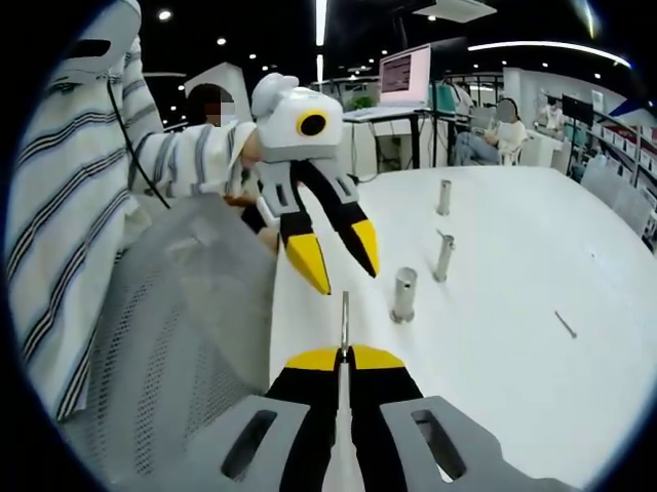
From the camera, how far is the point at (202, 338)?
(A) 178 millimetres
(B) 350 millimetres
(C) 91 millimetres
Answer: A
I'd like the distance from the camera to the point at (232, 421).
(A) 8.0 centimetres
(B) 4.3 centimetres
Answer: B
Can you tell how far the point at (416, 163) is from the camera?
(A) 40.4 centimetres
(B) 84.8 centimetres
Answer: B
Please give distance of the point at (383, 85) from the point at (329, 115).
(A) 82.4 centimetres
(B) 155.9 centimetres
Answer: A
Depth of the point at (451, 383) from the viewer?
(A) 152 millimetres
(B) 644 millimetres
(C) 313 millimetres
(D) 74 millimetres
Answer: A
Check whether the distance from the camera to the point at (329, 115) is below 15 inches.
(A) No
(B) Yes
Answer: B
